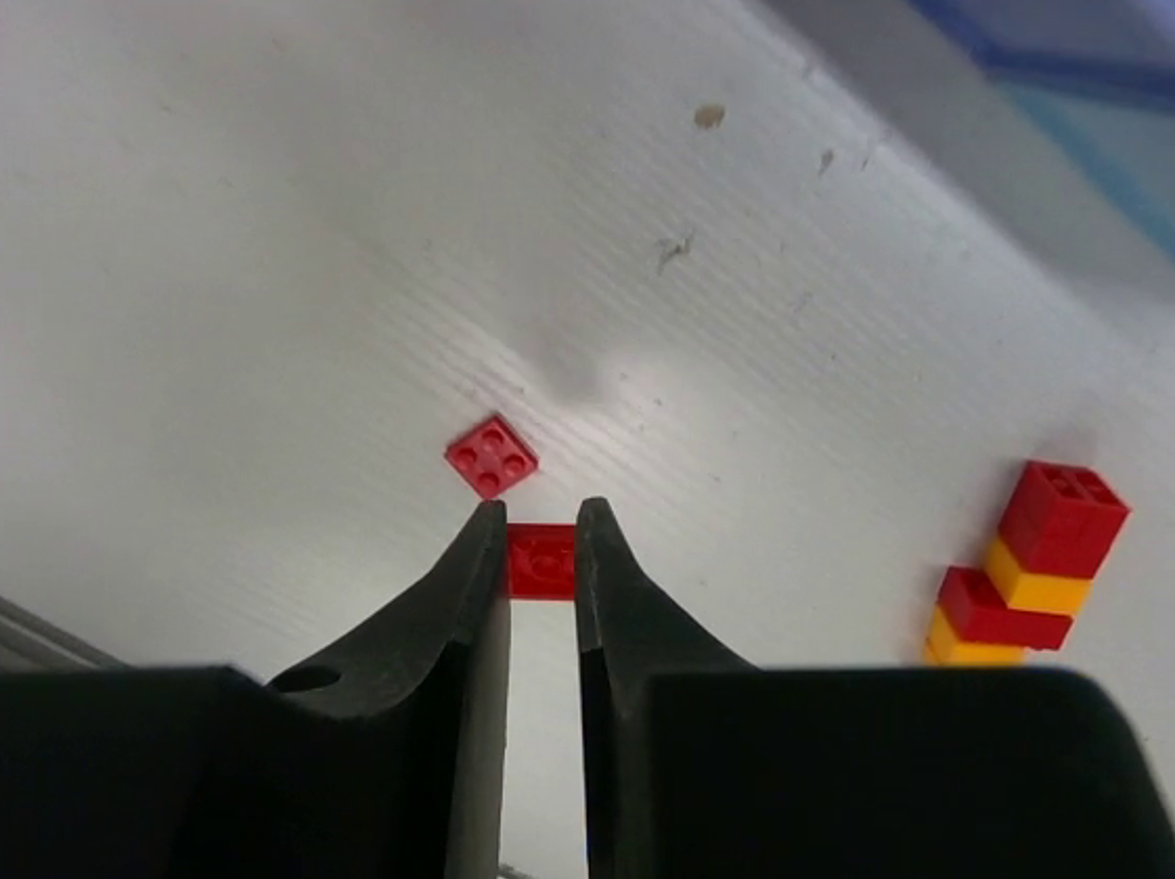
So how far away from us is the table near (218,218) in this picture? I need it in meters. 0.171
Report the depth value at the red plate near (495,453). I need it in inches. 7.5
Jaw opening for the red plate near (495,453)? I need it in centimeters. 1.7
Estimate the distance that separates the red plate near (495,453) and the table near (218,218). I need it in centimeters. 7.7
